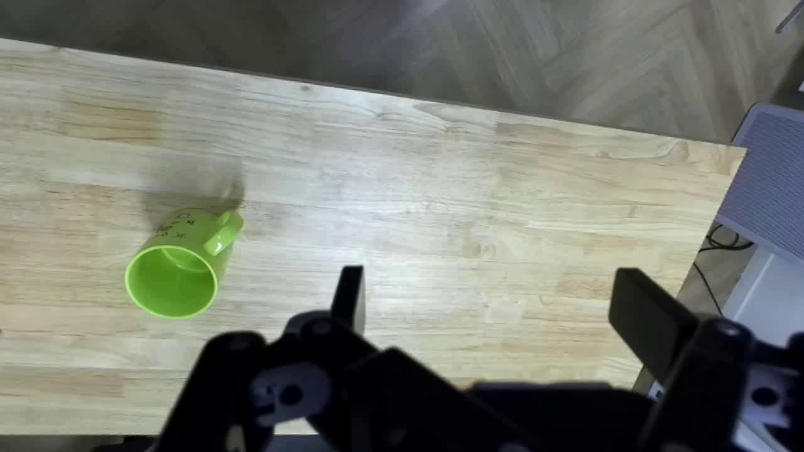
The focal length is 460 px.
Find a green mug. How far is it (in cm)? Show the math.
Position in the image: (174, 270)
Edges: (158, 315), (199, 209)
Span in pixels = √((199 - 158)² + (315 - 209)²) = 114 px
Actual span ≈ 12.1 cm
Depth = focal length × actual span / span in pixels = 460 × 12.1 / 114 = 48.8 cm
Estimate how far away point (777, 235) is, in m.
1.23
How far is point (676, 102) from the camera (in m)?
1.29
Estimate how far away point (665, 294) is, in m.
0.13
